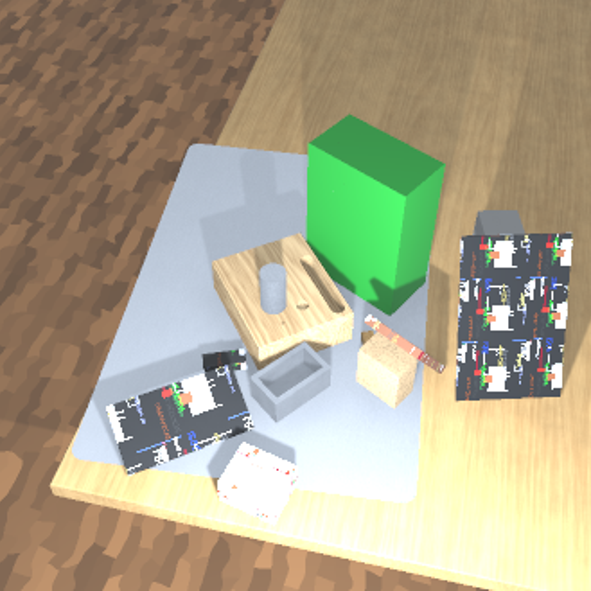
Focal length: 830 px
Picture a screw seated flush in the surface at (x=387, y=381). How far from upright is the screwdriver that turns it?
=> 89 deg
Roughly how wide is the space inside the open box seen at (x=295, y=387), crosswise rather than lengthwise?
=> 4.1 centimetres
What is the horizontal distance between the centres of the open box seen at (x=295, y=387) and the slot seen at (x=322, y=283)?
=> 15.0 centimetres
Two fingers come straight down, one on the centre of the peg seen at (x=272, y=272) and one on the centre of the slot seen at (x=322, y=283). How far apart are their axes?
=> 7.9 centimetres
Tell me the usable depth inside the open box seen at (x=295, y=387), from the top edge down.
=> 3.5 centimetres
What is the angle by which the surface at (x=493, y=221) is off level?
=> 1 deg
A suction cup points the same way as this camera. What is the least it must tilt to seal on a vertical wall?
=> 49 deg
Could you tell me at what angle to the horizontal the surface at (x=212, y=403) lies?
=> 24 deg
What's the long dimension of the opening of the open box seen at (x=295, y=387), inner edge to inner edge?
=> 7.9 centimetres
